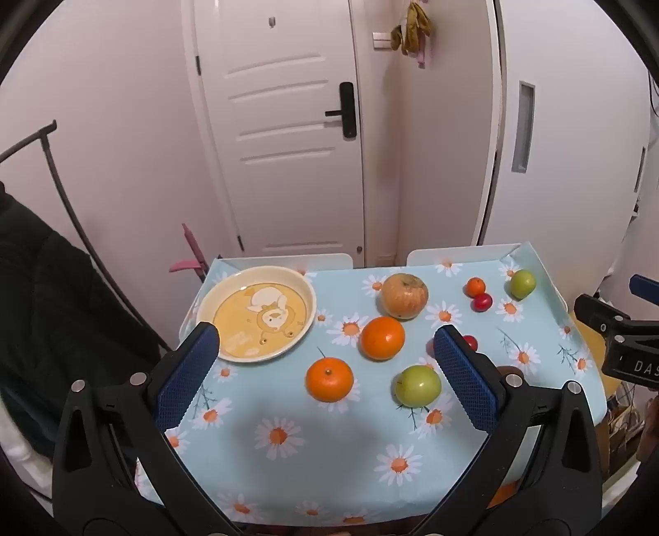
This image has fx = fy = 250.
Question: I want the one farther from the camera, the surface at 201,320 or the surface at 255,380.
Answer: surface at 201,320

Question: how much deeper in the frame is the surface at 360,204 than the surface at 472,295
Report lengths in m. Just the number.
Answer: 0.955

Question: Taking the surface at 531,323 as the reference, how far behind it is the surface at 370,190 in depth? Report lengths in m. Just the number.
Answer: 0.967

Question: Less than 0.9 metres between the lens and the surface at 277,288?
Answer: yes

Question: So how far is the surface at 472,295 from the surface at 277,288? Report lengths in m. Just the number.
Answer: 0.344

